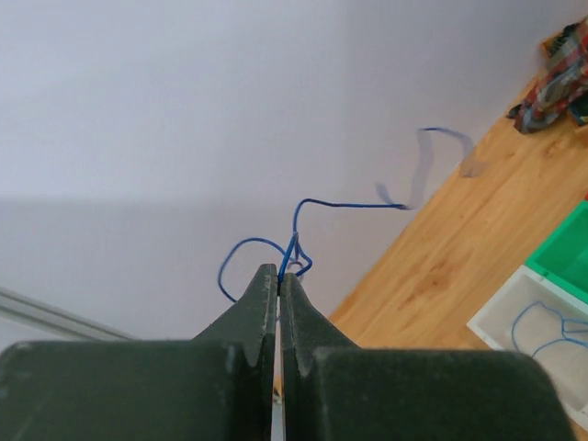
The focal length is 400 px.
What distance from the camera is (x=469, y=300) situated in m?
0.695

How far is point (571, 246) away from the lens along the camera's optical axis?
1.928 feet

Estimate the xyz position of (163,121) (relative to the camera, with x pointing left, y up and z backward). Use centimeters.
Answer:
(20.4, 15.4, -61.4)

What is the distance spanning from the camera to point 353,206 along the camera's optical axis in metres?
0.811

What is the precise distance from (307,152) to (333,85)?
0.407 feet

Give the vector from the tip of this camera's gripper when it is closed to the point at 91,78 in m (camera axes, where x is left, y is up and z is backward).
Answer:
(0.284, 0.222, -0.405)

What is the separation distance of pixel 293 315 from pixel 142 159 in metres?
0.597

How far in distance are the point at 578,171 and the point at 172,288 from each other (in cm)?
74.1

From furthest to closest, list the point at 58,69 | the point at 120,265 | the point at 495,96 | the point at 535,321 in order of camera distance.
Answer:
the point at 495,96 → the point at 120,265 → the point at 535,321 → the point at 58,69

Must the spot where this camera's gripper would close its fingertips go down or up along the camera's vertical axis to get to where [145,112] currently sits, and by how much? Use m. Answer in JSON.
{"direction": "up", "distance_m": 0.185}

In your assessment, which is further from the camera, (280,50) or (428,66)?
(428,66)

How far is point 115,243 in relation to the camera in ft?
2.190

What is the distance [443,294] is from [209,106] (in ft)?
1.740

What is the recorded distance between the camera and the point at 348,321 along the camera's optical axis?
86.8 cm

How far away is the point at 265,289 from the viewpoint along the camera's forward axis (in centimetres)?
11.3

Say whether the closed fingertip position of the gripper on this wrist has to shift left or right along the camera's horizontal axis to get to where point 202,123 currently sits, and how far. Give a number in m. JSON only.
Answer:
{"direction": "left", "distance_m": 0.143}

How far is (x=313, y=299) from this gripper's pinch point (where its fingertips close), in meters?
0.747

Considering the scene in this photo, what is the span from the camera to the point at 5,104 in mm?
528

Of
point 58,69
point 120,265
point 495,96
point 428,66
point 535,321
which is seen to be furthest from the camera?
point 495,96

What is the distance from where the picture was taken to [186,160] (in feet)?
2.143

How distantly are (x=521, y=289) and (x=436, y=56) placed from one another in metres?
0.436

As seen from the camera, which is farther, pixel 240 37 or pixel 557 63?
pixel 557 63

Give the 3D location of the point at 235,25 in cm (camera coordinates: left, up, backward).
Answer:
(8.8, 29.3, -59.4)

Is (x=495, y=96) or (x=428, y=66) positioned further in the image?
(x=495, y=96)

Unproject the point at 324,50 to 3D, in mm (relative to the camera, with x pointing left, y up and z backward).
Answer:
(-50, 280, -659)

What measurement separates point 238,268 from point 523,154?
23.08 inches

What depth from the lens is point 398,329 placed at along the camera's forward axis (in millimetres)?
769
